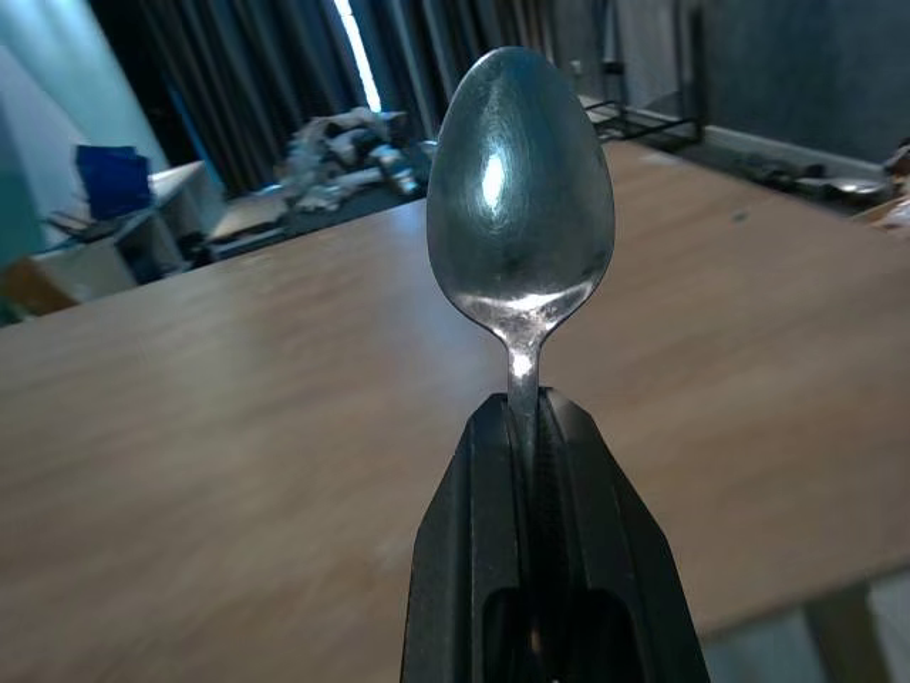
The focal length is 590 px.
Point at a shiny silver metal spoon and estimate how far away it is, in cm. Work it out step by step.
Location: (519, 199)
Opposite edges: (432, 266), (606, 266)
Apparent size = 606 − 432 = 174 px
Actual size ≈ 3.9 cm
Distance from the camera = focal length × actual size ÷ apparent size = 590 × 3.9 ÷ 174 = 13.2 cm
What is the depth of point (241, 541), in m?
0.29
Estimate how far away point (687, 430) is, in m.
0.28
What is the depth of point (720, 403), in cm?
28.6
